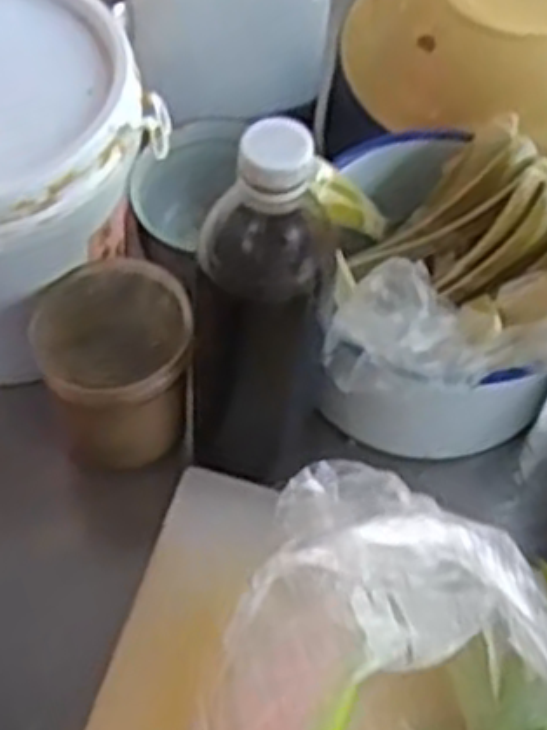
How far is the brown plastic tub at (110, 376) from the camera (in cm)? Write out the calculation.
Endpoints: (112, 258), (112, 469)
Actual span: about 11.9 cm
Span in pixels = 469 - 258 = 211 px
Focal length: about 1170 px
Distance = focal length * actual span / span in pixels = 1170 * 11.9 / 211 = 66.0 cm
